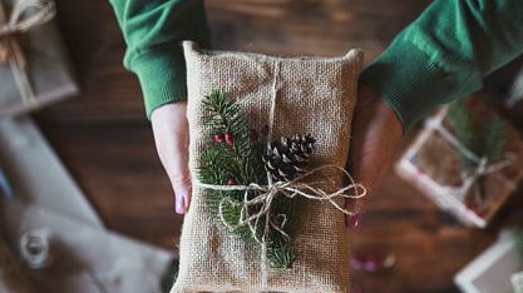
- Taking the burlap wrapped gift at (294, 114) as the closer one, how much farther is the brown package on table at (9, 34)?
(A) 16.4 cm
(B) 31.7 cm
- (B) 31.7 cm
- Taking the surface at (157, 38) as the closer one, how much farther is the surface at (433, 289)?
(A) 33.8 cm
(B) 48.5 cm
(C) 69.6 cm
(D) 23.6 cm
- (A) 33.8 cm
- Taking the pine cone at (289, 157) as the closer one, how much farther is the surface at (453, 219)?
(A) 29.4 cm
(B) 43.1 cm
- (B) 43.1 cm
- In this picture, how far from the camera is the pine sprig at (240, 170)?
(A) 84.5 cm
(B) 126.5 cm
- (A) 84.5 cm
